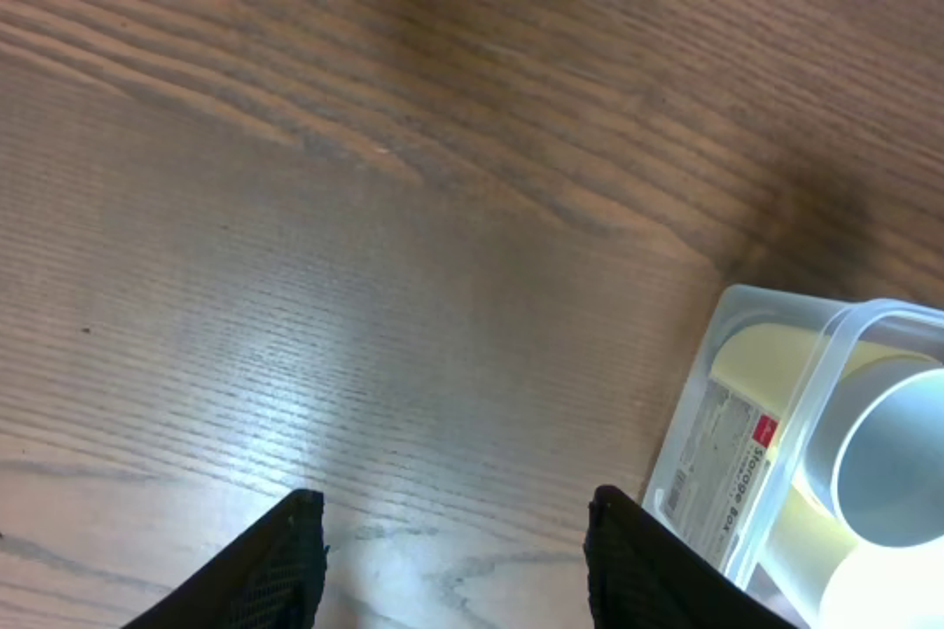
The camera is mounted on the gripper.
**What side-to-side motion aligns the claw with the container near [763, 381]?**
right: 0.139 m

**Horizontal alignment with the cup near [899, 465] requires moving which way, left or right?**
right

**The cup near [899, 465]: how far in front of the fingers, along the direction the hand points?**
approximately 0.110 m

**Robot self-check: advance 0.08 m in gripper direction; still short of the container near [763, 381]?**
yes

